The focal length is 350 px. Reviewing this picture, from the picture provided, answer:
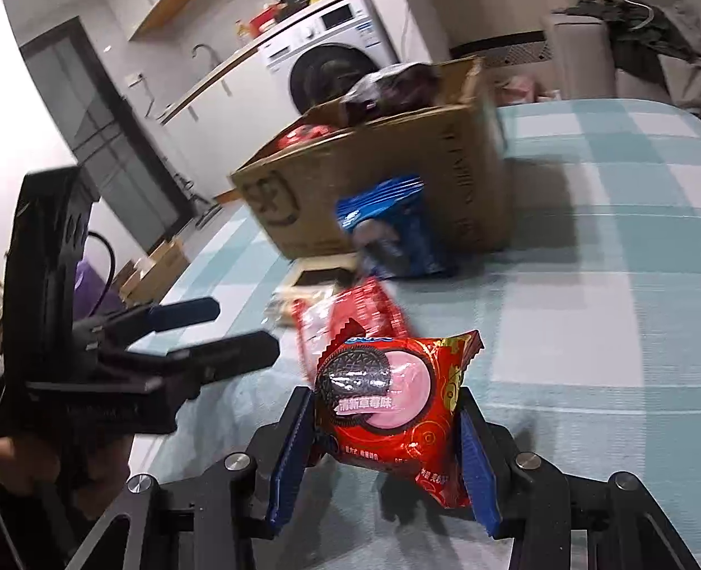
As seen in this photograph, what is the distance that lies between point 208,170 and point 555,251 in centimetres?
291.2

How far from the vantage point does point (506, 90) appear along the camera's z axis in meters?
1.63

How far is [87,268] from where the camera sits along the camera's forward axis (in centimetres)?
117.0

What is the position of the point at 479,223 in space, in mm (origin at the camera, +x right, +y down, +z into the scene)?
(87, -43, 221)

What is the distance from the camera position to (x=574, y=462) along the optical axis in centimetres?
11.3

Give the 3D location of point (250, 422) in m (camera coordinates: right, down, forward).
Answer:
(-0.071, 0.094, 0.219)

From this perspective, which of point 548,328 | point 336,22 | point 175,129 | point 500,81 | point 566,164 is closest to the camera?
point 548,328

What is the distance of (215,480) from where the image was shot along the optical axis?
0.221 ft

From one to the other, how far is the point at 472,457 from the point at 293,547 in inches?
4.94

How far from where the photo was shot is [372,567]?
4.62 inches

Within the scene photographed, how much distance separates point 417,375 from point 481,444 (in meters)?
0.03

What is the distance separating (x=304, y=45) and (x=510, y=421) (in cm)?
193.7

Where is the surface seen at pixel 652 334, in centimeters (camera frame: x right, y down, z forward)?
(16.2, 2.4, 13.1)

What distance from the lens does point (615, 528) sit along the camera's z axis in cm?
4.2

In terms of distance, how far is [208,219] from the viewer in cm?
272.9

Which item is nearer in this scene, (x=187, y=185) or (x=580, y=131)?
(x=580, y=131)

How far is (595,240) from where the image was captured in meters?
0.20

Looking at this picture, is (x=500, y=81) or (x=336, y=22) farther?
(x=500, y=81)

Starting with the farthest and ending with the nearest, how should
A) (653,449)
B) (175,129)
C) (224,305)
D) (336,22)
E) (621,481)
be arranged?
1. (175,129)
2. (336,22)
3. (224,305)
4. (653,449)
5. (621,481)

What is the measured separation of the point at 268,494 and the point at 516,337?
158 mm

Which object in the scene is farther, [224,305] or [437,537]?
[224,305]

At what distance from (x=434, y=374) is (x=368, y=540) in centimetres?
9.8

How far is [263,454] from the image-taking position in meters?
0.08
